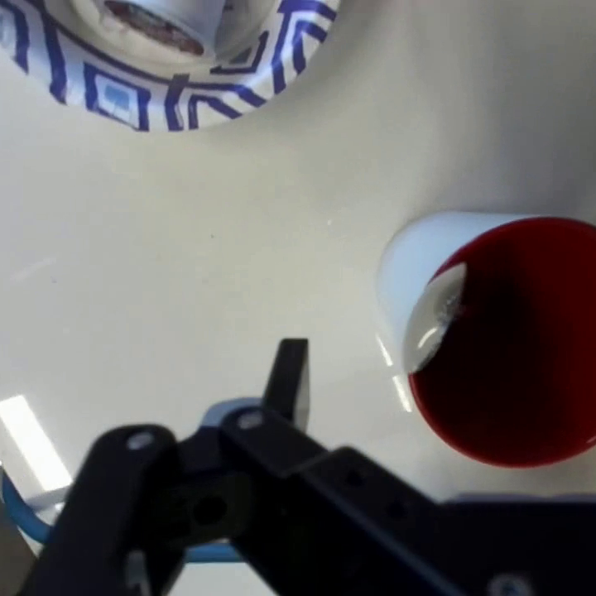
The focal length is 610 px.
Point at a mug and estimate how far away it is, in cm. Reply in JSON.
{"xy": [521, 386], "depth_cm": 26.4}
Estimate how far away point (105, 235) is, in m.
0.284
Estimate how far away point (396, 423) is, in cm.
33.0
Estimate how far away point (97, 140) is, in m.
0.274
